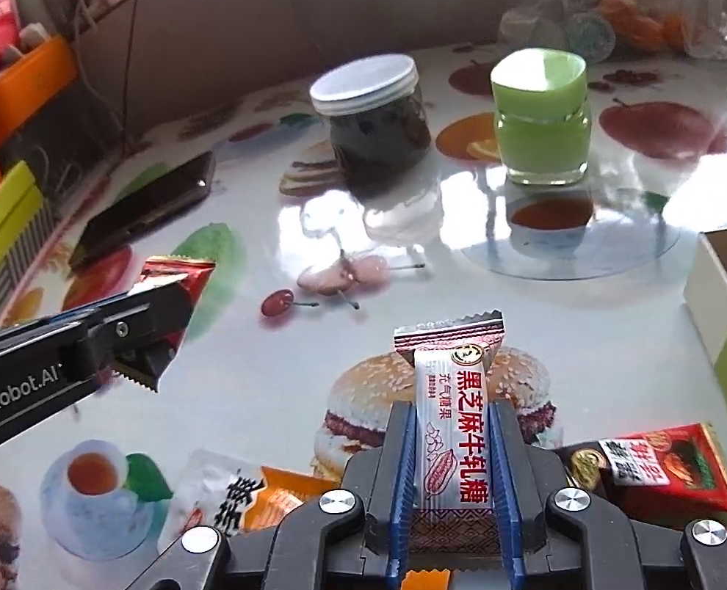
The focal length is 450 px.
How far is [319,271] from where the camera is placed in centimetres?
24.1

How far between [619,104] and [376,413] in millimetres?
273

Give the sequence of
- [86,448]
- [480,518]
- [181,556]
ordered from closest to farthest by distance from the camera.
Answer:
[181,556] < [480,518] < [86,448]

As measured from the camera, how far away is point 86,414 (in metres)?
0.234

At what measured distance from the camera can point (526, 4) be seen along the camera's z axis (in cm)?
33.3

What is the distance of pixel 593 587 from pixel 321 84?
29.9cm

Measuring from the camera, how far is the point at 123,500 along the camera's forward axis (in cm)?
18.5

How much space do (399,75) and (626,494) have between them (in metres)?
0.246

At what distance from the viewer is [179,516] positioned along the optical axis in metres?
0.168

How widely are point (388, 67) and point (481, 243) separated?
5.37 inches

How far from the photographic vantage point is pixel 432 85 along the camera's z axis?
36.5 centimetres

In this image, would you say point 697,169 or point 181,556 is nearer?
point 181,556

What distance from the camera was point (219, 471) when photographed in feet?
0.585

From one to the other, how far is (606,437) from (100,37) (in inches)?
28.49

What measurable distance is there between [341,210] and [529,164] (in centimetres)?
11.5

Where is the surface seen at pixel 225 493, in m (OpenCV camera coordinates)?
(-0.060, 0.080, 0.168)

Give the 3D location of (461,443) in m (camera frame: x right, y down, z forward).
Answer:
(0.023, 0.037, 0.105)

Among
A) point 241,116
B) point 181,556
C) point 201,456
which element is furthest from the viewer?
point 241,116

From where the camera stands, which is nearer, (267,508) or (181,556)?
(181,556)

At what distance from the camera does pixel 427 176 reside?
27.0cm

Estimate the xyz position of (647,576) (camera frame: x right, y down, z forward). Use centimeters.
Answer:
(4.6, 4.9, 5.5)

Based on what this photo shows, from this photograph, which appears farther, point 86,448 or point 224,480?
point 86,448

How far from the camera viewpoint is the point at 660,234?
18.3 cm
